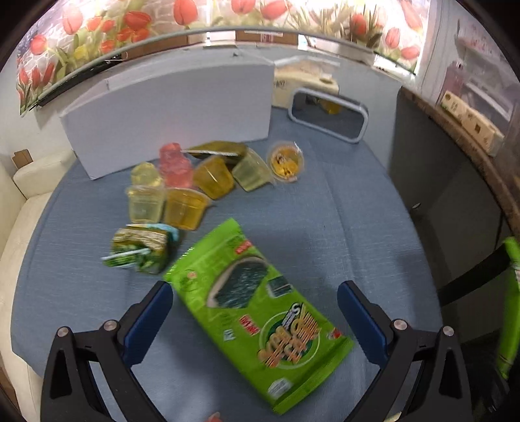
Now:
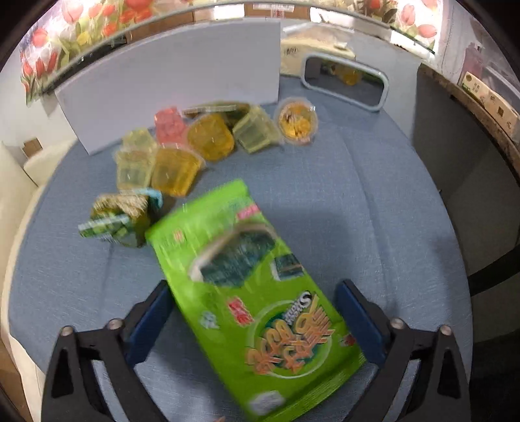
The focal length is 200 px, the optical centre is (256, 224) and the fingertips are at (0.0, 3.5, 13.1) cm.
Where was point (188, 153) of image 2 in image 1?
[196, 193]
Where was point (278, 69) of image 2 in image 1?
[270, 109]
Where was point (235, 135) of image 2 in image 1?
[234, 176]
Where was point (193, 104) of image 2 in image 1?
[194, 143]
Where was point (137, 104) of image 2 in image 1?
[141, 137]
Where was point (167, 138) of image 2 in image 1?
[174, 176]
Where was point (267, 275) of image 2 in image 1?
[265, 295]
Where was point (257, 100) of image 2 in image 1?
[250, 137]
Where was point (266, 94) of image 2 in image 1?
[257, 131]
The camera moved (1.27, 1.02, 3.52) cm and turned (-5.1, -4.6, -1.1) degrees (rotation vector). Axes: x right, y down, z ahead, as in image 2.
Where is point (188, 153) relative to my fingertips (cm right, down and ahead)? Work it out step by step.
Same point in image 1: (196, 193)
Lens distortion: too large to triangulate
Depth: about 13.8 cm
Right of the camera: about -5.1 cm
Down from the camera: about -5.4 cm
Offset = (right, down, depth) - fingertips = (-5.1, -5.4, 13.8) - (0.0, 3.5, 13.1) = (-5.1, -8.9, 0.7) cm
Between the fingers? no
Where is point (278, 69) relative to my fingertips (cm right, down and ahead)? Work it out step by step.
Same point in image 1: (270, 109)
Lens distortion: too large to triangulate
Depth: about 18.8 cm
Right of the camera: about 2.7 cm
Down from the camera: about -18.9 cm
Offset = (right, down, depth) - fingertips = (2.7, -18.9, 18.8) - (0.0, 3.5, 13.1) = (2.7, -22.4, 5.7) cm
Between the fingers? no
